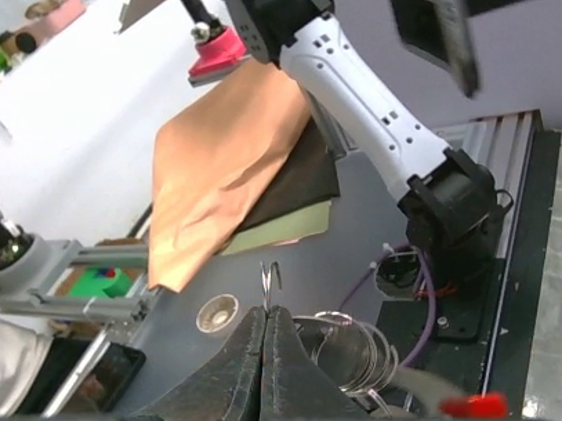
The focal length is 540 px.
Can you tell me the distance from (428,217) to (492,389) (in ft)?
0.572

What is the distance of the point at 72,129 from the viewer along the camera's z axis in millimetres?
2390

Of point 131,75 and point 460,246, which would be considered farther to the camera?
point 131,75

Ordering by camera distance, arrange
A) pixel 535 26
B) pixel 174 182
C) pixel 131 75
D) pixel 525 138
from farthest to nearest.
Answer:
pixel 131 75 → pixel 174 182 → pixel 525 138 → pixel 535 26

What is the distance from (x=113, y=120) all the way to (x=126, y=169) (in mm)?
228

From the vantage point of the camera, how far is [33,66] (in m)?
2.288

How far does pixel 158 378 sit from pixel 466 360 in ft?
1.298

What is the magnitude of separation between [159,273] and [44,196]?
1.659 metres

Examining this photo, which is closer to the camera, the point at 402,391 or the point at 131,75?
the point at 402,391

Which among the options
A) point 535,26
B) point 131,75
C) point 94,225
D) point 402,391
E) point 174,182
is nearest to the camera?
point 402,391

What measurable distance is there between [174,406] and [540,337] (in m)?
0.522

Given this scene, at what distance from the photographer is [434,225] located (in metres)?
0.525

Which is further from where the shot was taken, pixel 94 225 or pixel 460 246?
pixel 94 225

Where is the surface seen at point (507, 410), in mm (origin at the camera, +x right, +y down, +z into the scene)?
(204, 180, 473)

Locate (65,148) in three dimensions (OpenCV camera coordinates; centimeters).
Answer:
(-92.4, -26.4, 235.5)

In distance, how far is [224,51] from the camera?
140.3 cm

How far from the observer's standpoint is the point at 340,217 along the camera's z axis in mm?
788

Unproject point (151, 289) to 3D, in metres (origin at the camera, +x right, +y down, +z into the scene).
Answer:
(-0.192, 0.117, 0.799)

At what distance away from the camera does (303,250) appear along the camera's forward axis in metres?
0.770

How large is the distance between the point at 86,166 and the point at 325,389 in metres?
2.507

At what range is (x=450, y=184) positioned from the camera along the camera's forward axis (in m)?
0.524

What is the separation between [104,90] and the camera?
254.3 cm

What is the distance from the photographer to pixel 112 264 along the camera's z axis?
954 millimetres
